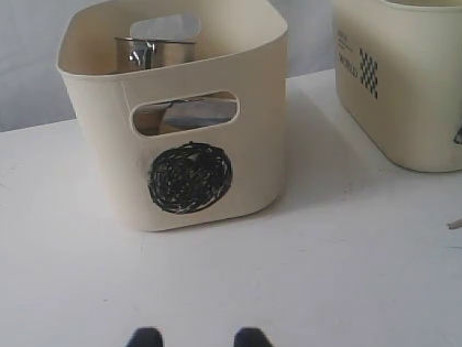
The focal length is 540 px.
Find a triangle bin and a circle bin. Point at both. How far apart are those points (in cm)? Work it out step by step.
Triangle bin: pixel (413, 94), depth ≈ 47.1 cm
Circle bin: pixel (260, 114), depth ≈ 44.1 cm
Gap in the image plane ≈ 13.7 cm
Depth gap = 47.1 - 44.1 = 3.0 cm
Total distance = sqrt(gap in the image plane^2 + depth gap^2) = sqrt(13.7^2 + 3.0^2) = 14.0 cm
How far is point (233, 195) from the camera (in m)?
0.471
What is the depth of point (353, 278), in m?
0.407
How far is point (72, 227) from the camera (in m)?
0.518
